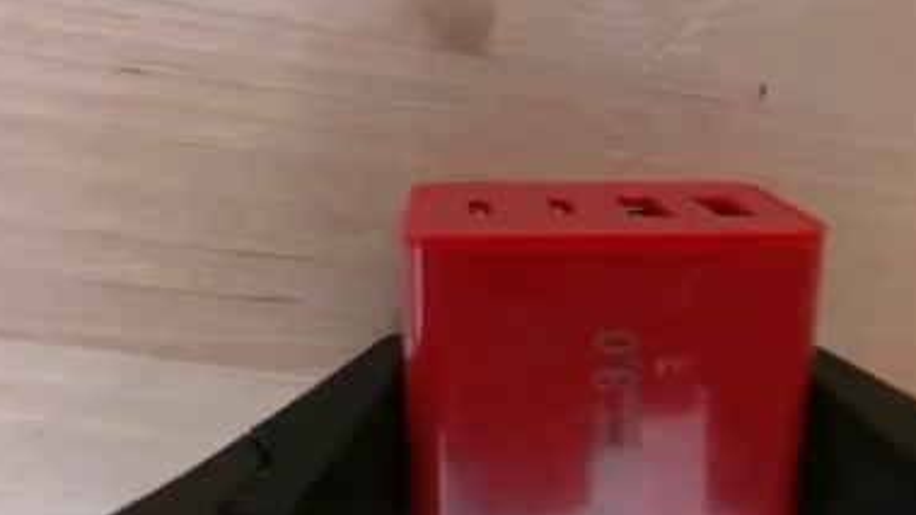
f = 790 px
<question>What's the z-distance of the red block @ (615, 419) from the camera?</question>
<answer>81 millimetres</answer>
